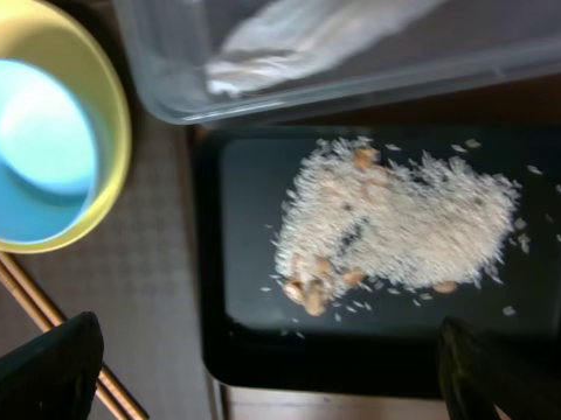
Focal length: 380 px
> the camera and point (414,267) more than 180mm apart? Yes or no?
Yes.
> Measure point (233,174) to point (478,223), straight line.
178mm.
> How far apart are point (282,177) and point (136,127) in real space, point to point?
115mm.
